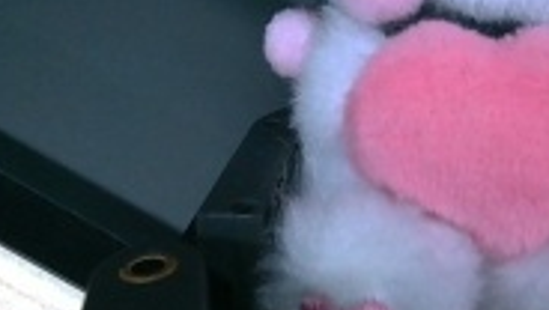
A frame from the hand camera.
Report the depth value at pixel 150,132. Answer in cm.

Close to 15.1 centimetres.

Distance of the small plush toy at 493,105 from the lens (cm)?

Roughly 5.5 centimetres.

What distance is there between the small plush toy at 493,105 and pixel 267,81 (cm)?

Approximately 9.4 centimetres.

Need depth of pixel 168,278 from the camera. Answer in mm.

73 millimetres, roughly.

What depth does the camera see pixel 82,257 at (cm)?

The depth is 13.3 centimetres.

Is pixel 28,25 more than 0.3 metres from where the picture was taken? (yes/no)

No

